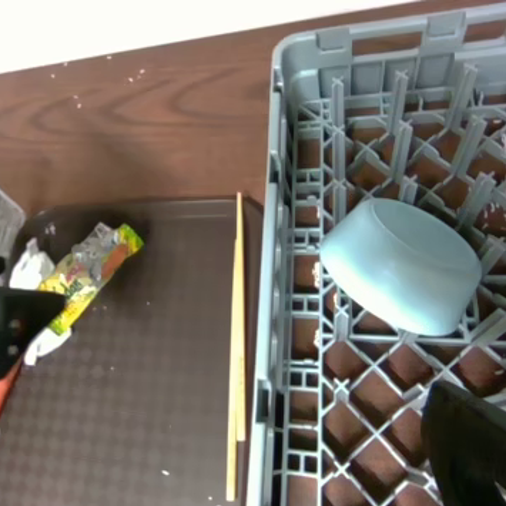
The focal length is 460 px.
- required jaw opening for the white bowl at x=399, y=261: 10.1 cm.
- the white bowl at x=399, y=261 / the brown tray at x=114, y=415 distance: 29.5 cm.
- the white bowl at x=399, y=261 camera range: 30.7 cm.
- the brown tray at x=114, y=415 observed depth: 44.7 cm.
